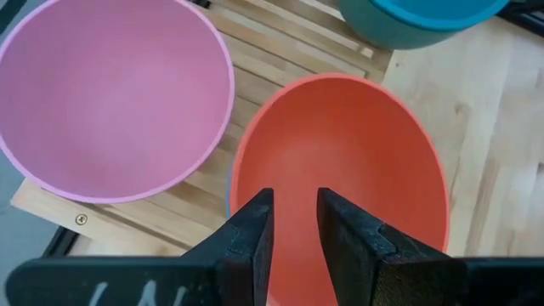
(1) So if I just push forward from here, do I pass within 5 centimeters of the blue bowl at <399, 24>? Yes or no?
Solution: No.
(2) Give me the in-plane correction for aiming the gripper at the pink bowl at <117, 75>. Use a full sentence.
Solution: Depth aside, aligning with the pink bowl at <117, 75> needs a move of 13.9 centimeters left and 4.1 centimeters up.
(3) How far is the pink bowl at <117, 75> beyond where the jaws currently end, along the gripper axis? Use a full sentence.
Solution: To be level with the pink bowl at <117, 75>, the gripper must still advance 13.6 centimeters.
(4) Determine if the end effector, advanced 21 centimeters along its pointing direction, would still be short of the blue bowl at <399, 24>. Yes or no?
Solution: No.
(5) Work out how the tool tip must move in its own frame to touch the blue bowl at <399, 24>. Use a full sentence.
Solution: The hand-frame displacement from the fingertips to the blue bowl at <399, 24> is 8.6 centimeters right, 7.9 centimeters up and 13.7 centimeters forward.
